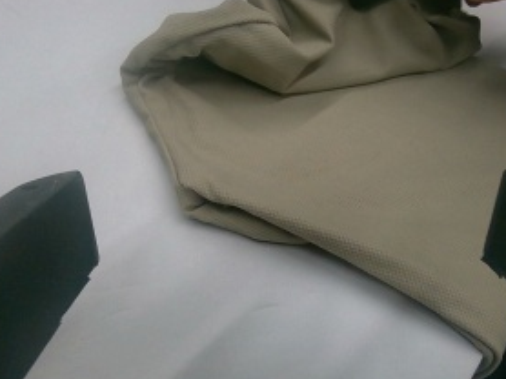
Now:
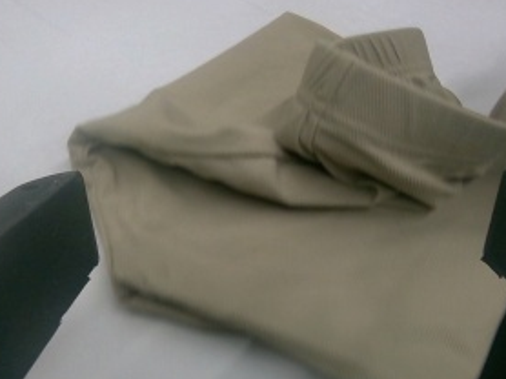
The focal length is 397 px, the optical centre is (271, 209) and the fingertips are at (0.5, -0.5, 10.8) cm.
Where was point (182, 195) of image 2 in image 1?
[232, 114]
